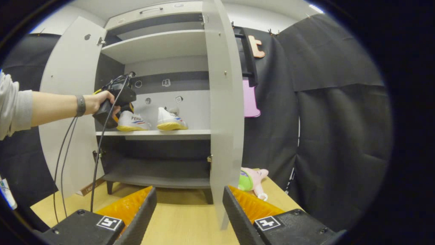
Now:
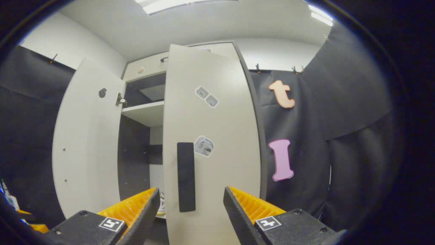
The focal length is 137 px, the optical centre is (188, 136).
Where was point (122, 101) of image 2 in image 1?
[102, 42]
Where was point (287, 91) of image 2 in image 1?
[258, 45]
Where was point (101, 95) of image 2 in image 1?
[86, 38]
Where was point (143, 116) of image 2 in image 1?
[120, 53]
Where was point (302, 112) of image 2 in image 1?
[271, 64]
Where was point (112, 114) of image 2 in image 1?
[94, 52]
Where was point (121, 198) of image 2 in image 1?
[97, 125]
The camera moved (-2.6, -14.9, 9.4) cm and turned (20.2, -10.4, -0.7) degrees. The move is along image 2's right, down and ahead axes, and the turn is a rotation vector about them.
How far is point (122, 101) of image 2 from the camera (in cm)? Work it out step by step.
Same point in image 1: (102, 42)
Lens distortion: too large to triangulate
Depth by eye ≈ 49.0 cm
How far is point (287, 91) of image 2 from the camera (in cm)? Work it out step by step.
Same point in image 1: (258, 45)
Lens distortion: too large to triangulate
Depth by eye ≈ 80.4 cm
